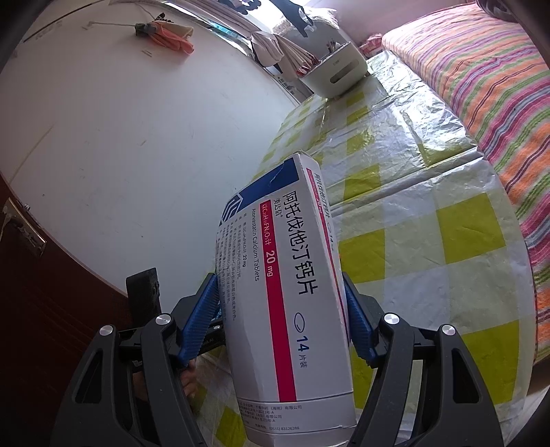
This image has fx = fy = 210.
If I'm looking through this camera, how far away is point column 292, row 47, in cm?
115.4cm.
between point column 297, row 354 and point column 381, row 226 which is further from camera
Point column 381, row 226 is deeper.
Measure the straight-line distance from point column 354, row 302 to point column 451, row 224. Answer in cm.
Around 12.7cm.
